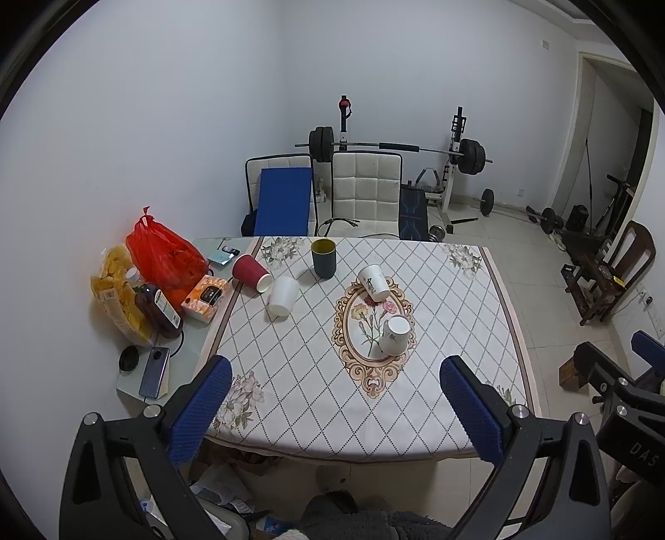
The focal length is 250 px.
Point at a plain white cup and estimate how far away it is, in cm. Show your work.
Location: (283, 296)
Edges: (276, 318), (290, 276)
Apparent span = √((290 - 276)² + (318 - 276)²) = 44 px
Real span ≈ 12.1 cm
Depth = focal length × real span / apparent span = 250 × 12.1 / 44 = 68.8 cm
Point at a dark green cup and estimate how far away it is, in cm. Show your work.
Location: (323, 258)
Edges: (321, 238), (328, 279)
Apparent span = √((328 - 321)² + (279 - 238)²) = 42 px
Real span ≈ 12.5 cm
Depth = focal length × real span / apparent span = 250 × 12.5 / 42 = 74.4 cm
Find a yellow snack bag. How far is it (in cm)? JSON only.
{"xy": [116, 291], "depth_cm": 45.4}
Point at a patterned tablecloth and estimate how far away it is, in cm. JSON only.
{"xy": [449, 332], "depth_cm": 61.7}
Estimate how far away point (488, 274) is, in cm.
75.2
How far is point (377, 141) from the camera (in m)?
2.14
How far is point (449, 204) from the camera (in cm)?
248.9
